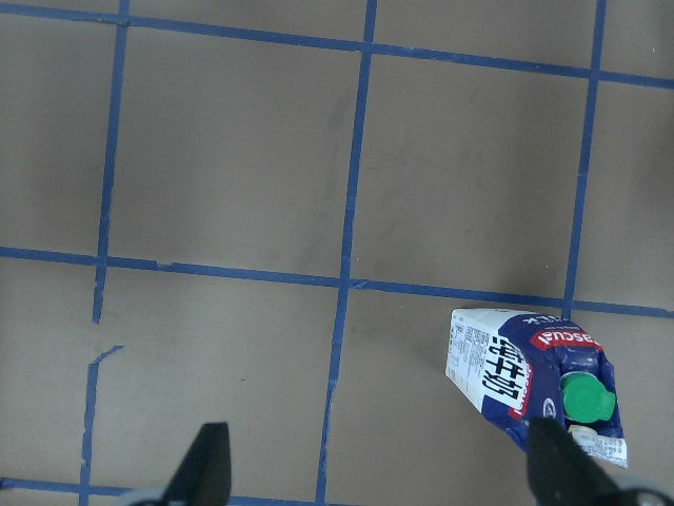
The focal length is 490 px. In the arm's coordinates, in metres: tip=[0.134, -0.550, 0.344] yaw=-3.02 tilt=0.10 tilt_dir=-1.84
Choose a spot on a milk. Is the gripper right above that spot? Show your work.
Milk: at (532, 381)
Going straight down, the gripper lands at: (340, 309)
Error right in the picture: about 0.135 m
Error up in the picture: about -0.039 m
Picture right, in the arm's axes = (cos(yaw), sin(yaw)) = (cos(-3.02), sin(-3.02)) = (-0.993, -0.121)
Picture up, in the arm's axes = (-sin(yaw), cos(yaw)) = (0.121, -0.993)
Move = error right * picture right + error up * picture up = 0.135 * (-0.993, -0.121) + (-0.039) * (0.121, -0.993) = (-0.139, 0.022) m
New position = tip + move = (0.134, -0.550) + (-0.139, 0.022) = (-0.005, -0.528) m
Distance to move = sqrt((-0.139)^2 + 0.022^2) = 0.141 m
Lined up (within 0.02 m)? 0.141 >= 0.02, so no
